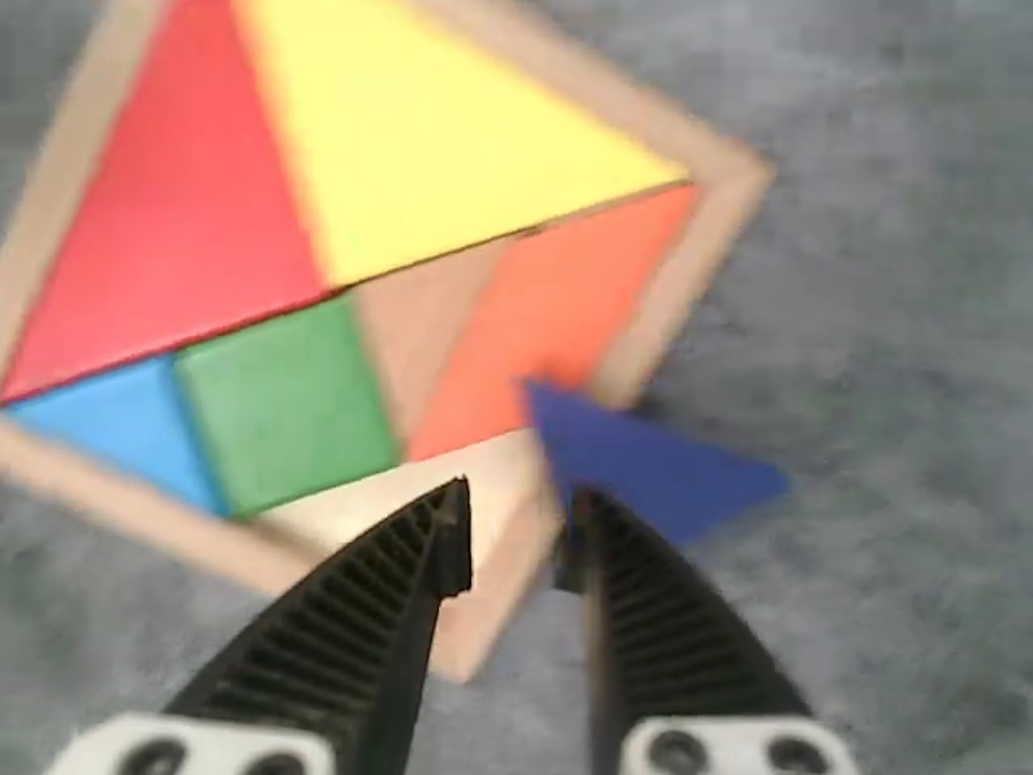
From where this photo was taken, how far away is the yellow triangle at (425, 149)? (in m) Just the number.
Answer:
0.138
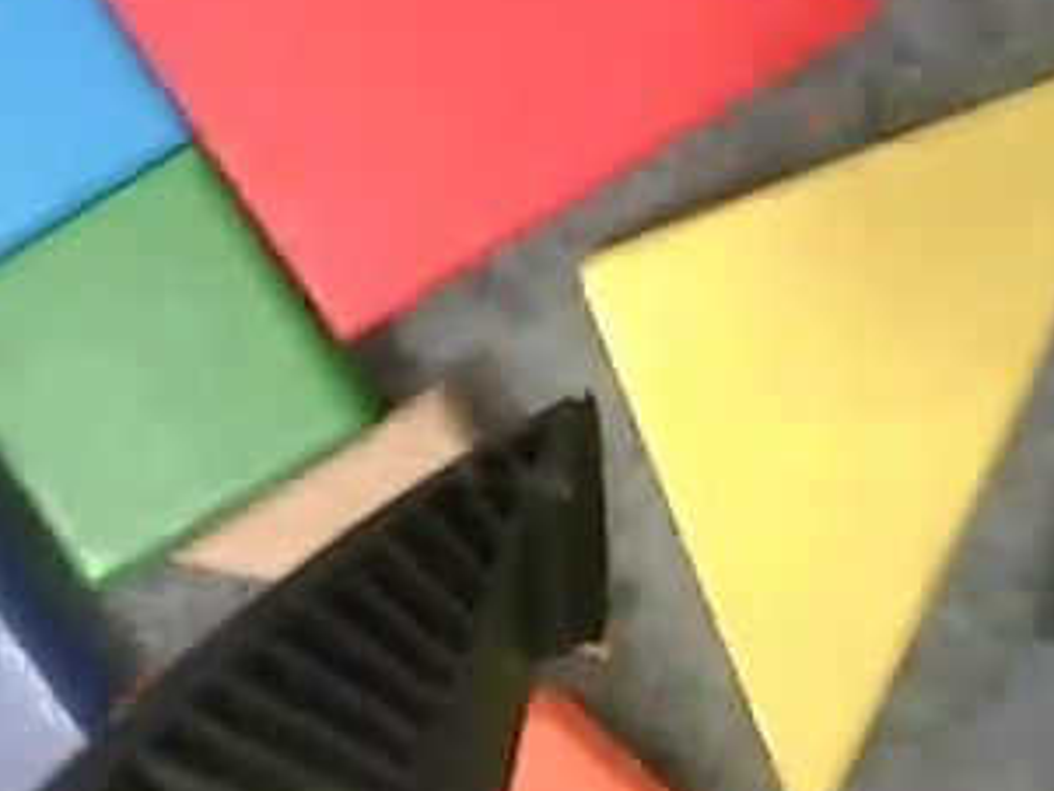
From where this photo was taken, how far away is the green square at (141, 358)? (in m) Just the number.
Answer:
0.171
